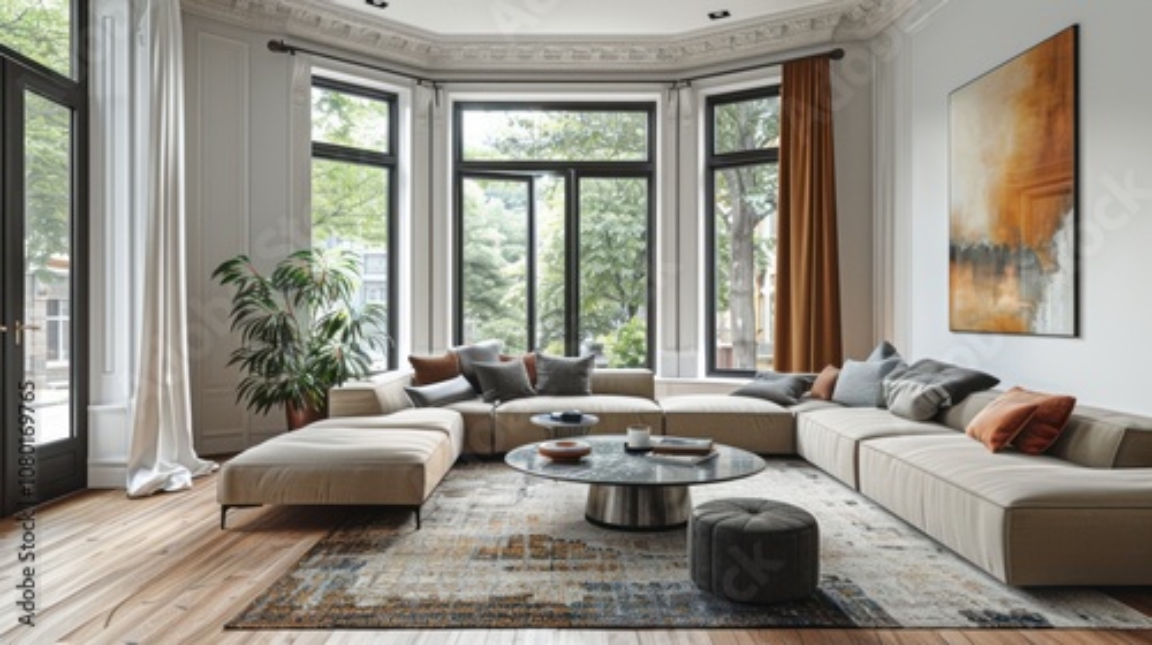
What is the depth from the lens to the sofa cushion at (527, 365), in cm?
607.8
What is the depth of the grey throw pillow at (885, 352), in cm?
544.3
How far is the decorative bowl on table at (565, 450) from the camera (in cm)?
370.9
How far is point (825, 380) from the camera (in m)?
5.71
